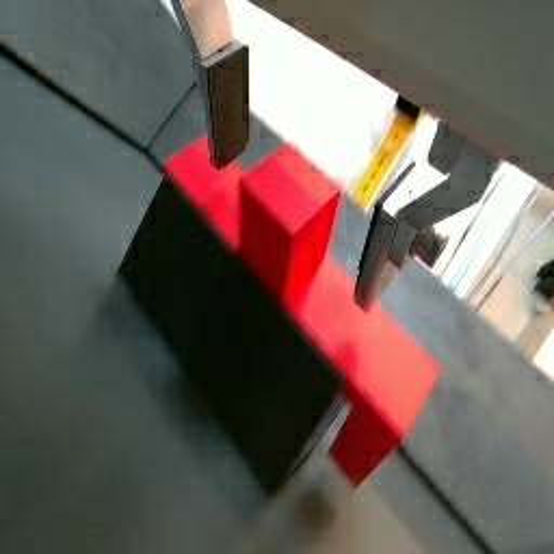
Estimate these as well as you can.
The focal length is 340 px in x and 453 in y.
Point (x=226, y=299) has a depth from the camera of 6.1 inches.
In camera coordinates, point (x=407, y=312) has a depth of 16.3 inches.
Comparing point (x=87, y=213) with point (x=111, y=442), the object at greater depth is point (x=87, y=213).
When point (x=31, y=96) and point (x=321, y=507) are compared by distance to the camera, the closer is point (x=321, y=507).
The camera's distance to point (x=278, y=442) comes out to 5.5 inches.
The distance from point (x=278, y=442) to point (x=321, y=507) is 1.7 inches.
